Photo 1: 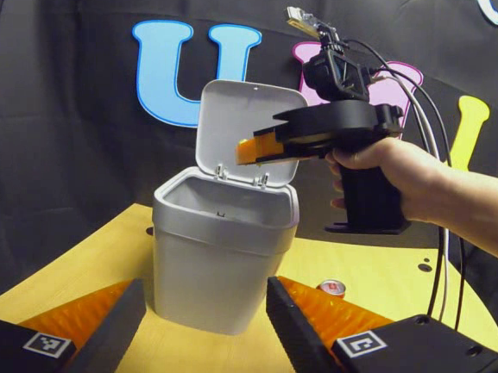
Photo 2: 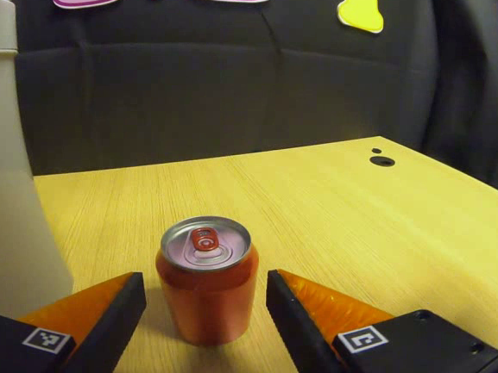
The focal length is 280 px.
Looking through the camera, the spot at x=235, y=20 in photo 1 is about 0.556 m away.
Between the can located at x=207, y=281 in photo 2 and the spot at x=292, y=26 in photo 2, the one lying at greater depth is the spot at x=292, y=26 in photo 2.
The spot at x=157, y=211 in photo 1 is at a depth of 0.358 m.
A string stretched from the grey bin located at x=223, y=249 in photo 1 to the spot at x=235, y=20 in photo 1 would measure 0.582 m.
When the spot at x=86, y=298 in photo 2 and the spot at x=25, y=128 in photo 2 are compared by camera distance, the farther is the spot at x=25, y=128 in photo 2.
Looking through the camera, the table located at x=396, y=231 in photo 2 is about 0.341 m away.
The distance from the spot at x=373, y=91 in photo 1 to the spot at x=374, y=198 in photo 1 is 0.539 m.
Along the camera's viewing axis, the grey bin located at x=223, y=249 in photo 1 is 0.363 m out.
